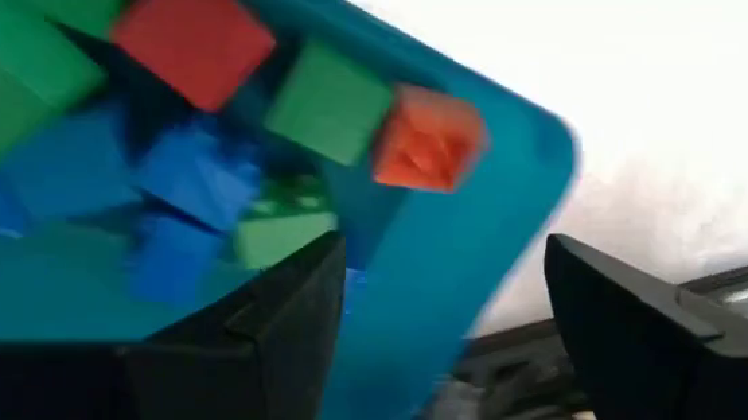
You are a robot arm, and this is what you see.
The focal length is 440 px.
The sideways and vertical offset from the gripper's axis to the green cube at (327, 100) is 3.6cm to the left and 3.1cm up.
The sideways and vertical offset from the gripper's axis to the small orange-red plastic cube at (428, 139) is 0.5cm to the left and 1.6cm up.
Looking through the camera, the green cube at (327, 100) is about 13.4cm away.
Looking down the gripper's axis, the fingertips are behind the teal rectangular plastic tray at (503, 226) by 3.7cm.
The approach depth from the fingertips to the small orange-red plastic cube at (428, 139) is about 5.1cm.
